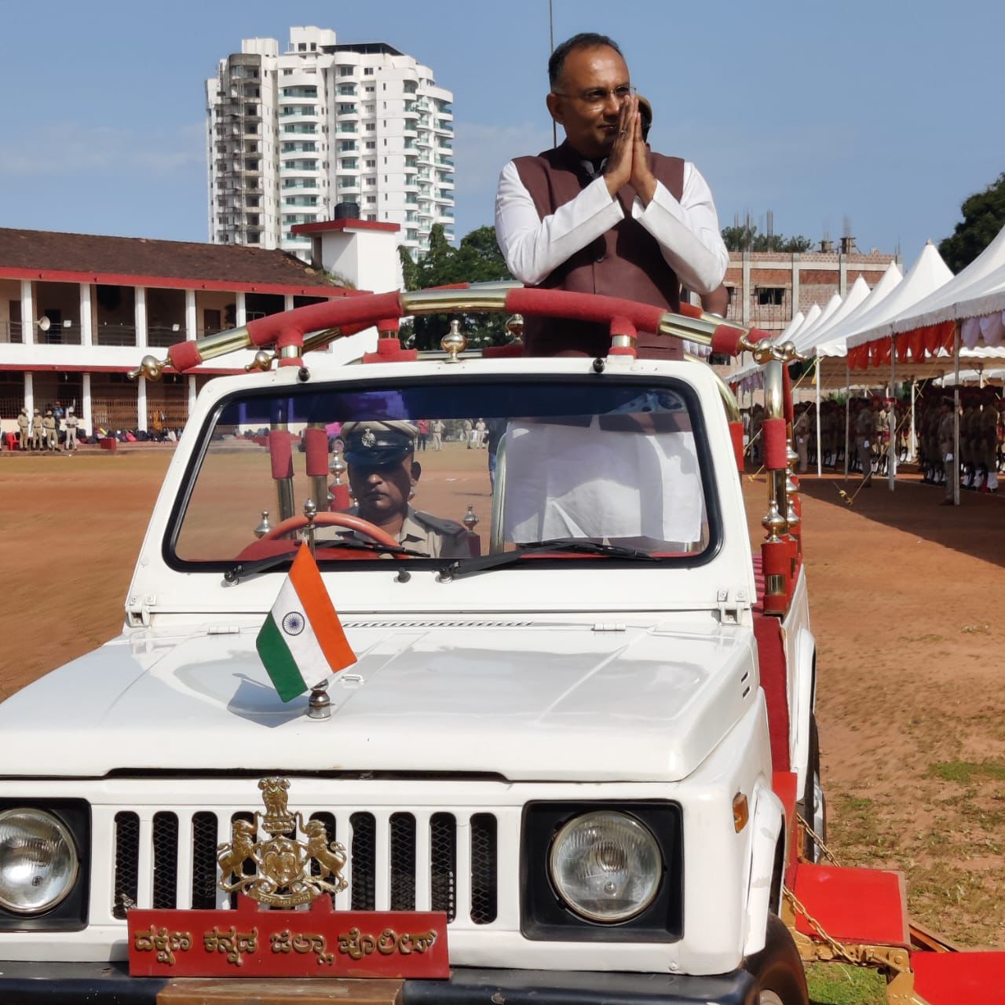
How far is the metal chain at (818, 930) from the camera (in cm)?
300.6
